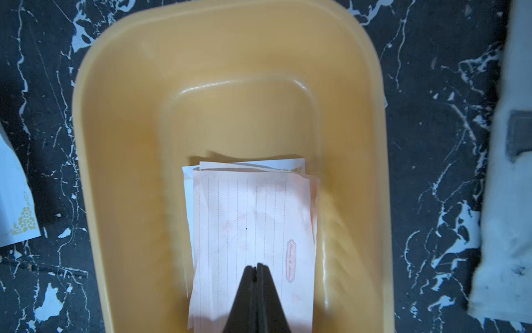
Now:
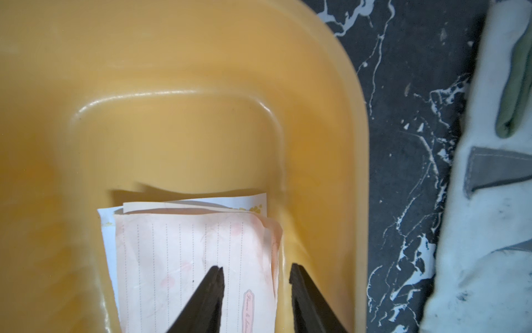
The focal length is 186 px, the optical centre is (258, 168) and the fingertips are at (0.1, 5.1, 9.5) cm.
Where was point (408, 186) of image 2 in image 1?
[442, 153]
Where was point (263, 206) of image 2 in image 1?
[302, 168]
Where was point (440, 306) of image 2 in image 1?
[490, 277]
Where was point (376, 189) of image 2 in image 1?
[408, 155]
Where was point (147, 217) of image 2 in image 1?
[215, 173]
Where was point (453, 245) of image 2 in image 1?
[499, 209]
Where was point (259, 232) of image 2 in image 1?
[299, 188]
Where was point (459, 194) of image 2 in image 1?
[501, 157]
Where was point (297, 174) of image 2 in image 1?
[330, 139]
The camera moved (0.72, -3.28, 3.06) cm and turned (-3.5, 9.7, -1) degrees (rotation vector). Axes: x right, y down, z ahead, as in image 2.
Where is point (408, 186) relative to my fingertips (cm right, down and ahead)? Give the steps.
In image 1: (442, 153)
Lens distortion: small
With the camera's turn undone = (442, 153) rotated by (3.5, -9.7, 1) degrees = (389, 147)
Parallax in y = 147 - 186 = -39 px
Pixels from centre = 147 - 168 = -21 px
Depth = (focal length · move down - pixels from centre · move ahead) / parallax = (186 · (-3.28) - (-21) · 3.06) / (-39) = (-610.08 - (-64.26)) / (-39) = -545.82 / (-39) = 14.0 cm
Right of the camera = (x - centre x) · depth / focal length = (408 - 258) · 14.0 / 186 = 11.3 cm
Down from the camera = (y - centre y) · depth / focal length = (186 - 168) · 14.0 / 186 = 1.4 cm
From the fingertips = (right, down, depth) - fingertips = (11.3, 1.4, 14.0) - (0.1, 5.1, 9.5) = (11.2, -3.7, 4.5) cm
Is that point where the fingertips would close? no
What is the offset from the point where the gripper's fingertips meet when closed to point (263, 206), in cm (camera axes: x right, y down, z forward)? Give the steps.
In image 1: (302, 168)
Lens distortion: small
With the camera's turn undone = (302, 168) rotated by (3.5, -9.7, 1) degrees = (270, 157)
Parallax in y = 157 - 206 = -49 px
Pixels from centre = 157 - 168 = -11 px
Depth = (focal length · move down - pixels from centre · move ahead) / parallax = (186 · (-3.28) - (-11) · 3.06) / (-49) = (-610.08 - (-33.66)) / (-49) = -576.42 / (-49) = 11.8 cm
Right of the camera ≈ 0.3 cm
Down from the camera ≈ 2.2 cm
From the fingertips = (right, down, depth) - fingertips = (0.3, 2.2, 11.8) - (0.1, 5.1, 9.5) = (0.2, -2.9, 2.3) cm
Is that point where the fingertips would close? no
